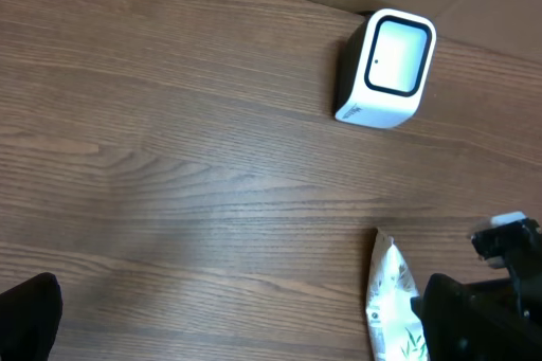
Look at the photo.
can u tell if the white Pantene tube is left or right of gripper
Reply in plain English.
Confirmed: right.
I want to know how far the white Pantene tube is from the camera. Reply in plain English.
About 0.411 m from the camera.
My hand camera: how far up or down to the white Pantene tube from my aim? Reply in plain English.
I'd say 0.275 m down.
